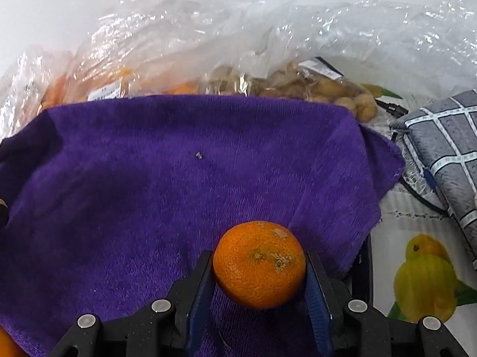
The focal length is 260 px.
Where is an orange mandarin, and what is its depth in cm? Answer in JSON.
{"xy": [259, 262], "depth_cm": 10.0}
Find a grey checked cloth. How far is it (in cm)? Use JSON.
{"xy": [460, 168], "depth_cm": 13.7}
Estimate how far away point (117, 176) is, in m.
0.182
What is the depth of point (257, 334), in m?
0.111
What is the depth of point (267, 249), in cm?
10.4
